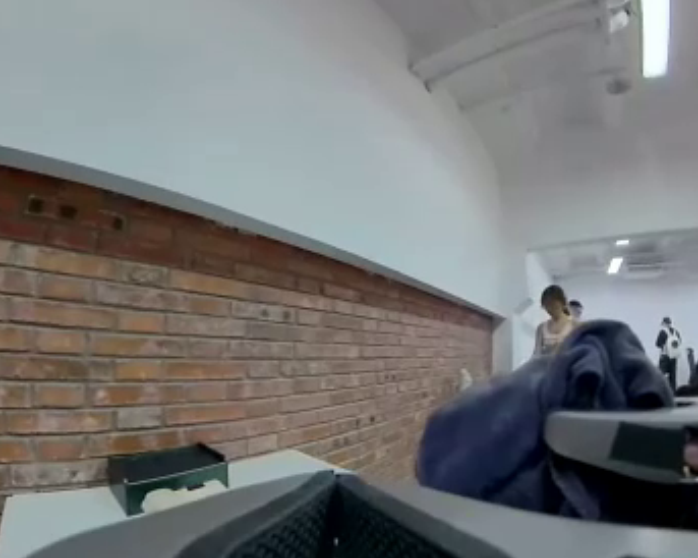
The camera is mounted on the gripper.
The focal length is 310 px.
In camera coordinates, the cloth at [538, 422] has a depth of 15 cm.
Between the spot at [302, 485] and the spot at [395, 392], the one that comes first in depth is the spot at [302, 485].
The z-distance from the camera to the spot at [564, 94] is 226 cm.
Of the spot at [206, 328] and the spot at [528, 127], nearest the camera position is the spot at [206, 328].
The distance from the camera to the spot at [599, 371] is 14 cm.
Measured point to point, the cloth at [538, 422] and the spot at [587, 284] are 715 cm apart.
